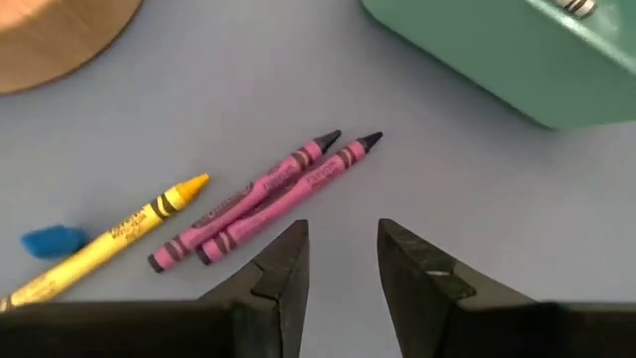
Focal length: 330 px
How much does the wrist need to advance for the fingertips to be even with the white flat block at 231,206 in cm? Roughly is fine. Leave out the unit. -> not in frame
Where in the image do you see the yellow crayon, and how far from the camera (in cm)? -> 119,240, 12 centimetres
